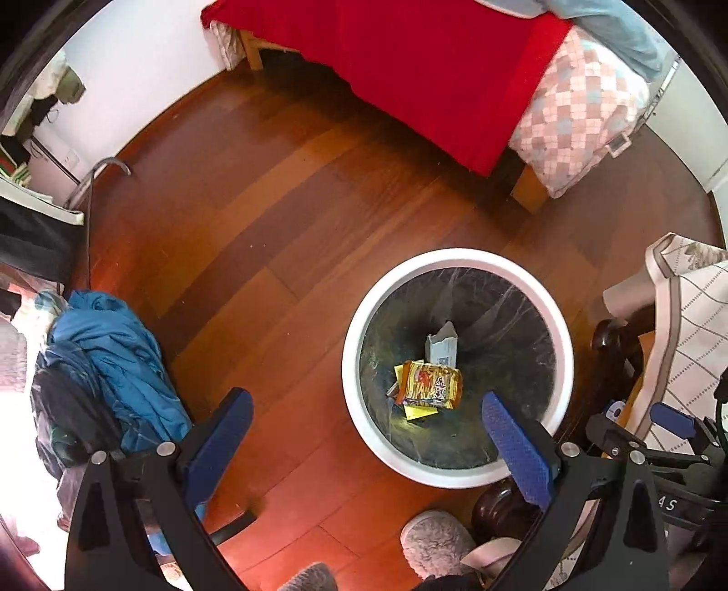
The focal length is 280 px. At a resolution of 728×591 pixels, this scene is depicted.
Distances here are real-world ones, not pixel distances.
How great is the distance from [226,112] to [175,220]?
530 mm

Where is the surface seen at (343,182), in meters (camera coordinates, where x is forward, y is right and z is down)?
(0.644, -0.057, -0.316)

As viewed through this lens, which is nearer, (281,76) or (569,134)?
(569,134)

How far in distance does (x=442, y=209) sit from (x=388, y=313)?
39.3cm

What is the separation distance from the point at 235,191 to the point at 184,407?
1.870 ft

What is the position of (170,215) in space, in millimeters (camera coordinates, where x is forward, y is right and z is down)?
(661, -595, -283)

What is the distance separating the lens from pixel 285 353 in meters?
0.53

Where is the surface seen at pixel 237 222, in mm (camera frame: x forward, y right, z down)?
(629, -328, -218)

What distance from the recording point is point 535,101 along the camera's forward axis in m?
0.32

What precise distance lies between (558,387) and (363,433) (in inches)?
8.27

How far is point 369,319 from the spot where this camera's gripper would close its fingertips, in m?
0.15

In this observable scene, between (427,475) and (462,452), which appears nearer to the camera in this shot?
(427,475)

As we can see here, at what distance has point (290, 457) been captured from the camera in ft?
1.55

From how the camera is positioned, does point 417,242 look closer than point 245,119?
Yes

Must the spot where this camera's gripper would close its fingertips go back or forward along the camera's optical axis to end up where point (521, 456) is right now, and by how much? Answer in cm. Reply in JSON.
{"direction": "back", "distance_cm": 5.7}

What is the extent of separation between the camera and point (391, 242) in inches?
23.23

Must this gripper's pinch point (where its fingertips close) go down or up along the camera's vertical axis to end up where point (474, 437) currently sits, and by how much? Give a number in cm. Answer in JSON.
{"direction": "down", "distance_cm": 13.2}

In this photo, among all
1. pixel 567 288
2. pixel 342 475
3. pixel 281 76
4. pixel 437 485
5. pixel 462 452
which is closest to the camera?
pixel 437 485

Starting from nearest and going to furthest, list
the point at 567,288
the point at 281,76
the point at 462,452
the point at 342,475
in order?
the point at 462,452 → the point at 342,475 → the point at 567,288 → the point at 281,76

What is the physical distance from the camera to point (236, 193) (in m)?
0.66

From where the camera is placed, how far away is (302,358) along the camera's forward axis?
52.9 cm

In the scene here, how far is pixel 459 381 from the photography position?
0.44 m

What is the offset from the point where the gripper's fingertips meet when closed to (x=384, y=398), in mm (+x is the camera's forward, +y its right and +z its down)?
(271, 26, 98)

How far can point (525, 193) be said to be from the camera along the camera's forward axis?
562 millimetres

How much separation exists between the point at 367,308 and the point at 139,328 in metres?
0.54

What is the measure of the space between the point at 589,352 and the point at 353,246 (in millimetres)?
609

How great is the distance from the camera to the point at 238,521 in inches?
15.71
